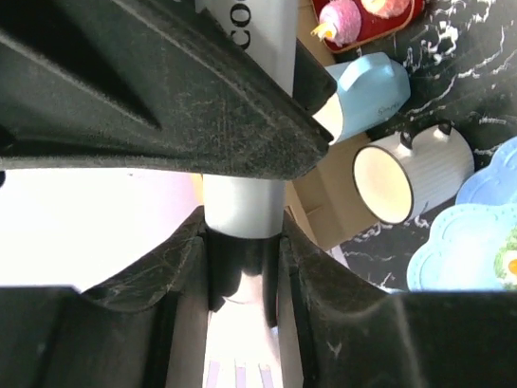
Which side, right or left, should the arm veer to avoid clipping the white mug near (414, 169)?
=> Left.
If this photo were printed as a transparency, would the white mug near (414, 169) appear on the left or right when viewed face-up?
=> Right.
